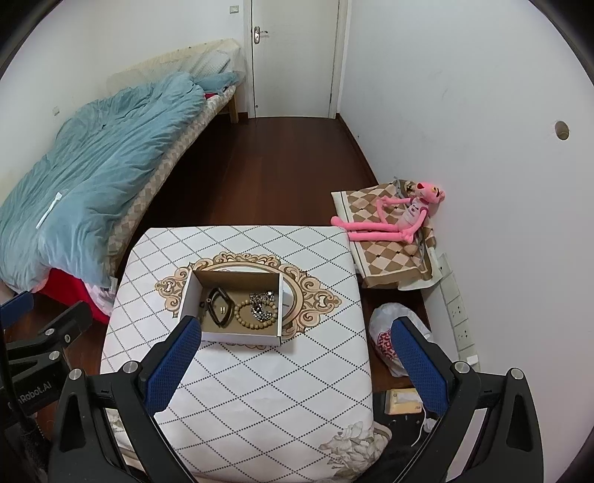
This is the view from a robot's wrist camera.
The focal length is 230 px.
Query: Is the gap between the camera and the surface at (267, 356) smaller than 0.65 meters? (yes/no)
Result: yes
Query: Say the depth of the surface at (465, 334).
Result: 0.555 meters
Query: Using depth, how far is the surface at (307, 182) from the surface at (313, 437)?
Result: 1.372 meters
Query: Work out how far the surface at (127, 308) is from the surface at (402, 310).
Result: 0.879 meters
